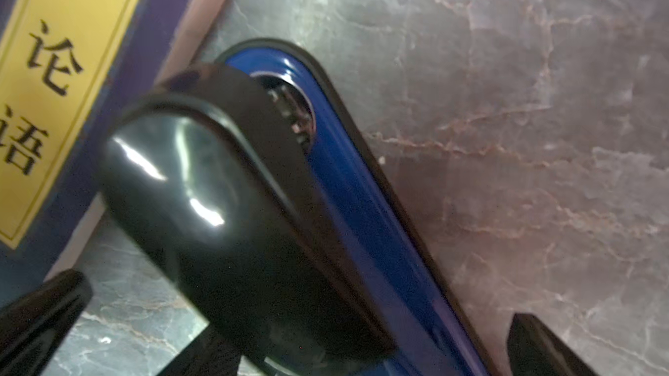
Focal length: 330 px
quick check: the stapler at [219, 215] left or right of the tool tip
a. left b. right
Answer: a. left
